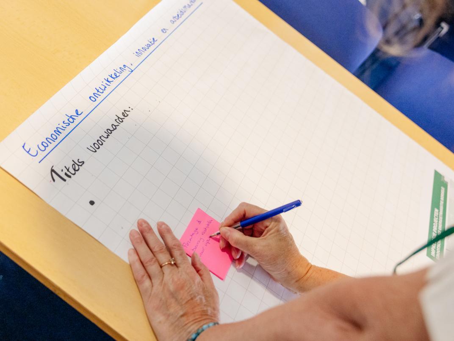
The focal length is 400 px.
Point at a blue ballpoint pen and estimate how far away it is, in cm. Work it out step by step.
Pixel: (263, 216)
Endpoints: (210, 236), (300, 202)
Apparent span = √((300 - 210)² + (236 - 202)²) = 96 px
True span ≈ 12.3 cm
Distance = focal length · true span / apparent span = 400 · 12.3 / 96 = 51.2 cm
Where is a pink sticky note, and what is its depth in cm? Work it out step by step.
Pixel: (206, 244)
Endpoints: (192, 217), (225, 277)
Apparent span = √((225 - 192)² + (277 - 217)²) = 68 px
True span ≈ 8.8 cm
Distance = focal length · true span / apparent span = 400 · 8.8 / 68 = 51.8 cm
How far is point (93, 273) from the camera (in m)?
0.453
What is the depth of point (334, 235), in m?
0.581
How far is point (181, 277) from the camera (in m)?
0.478
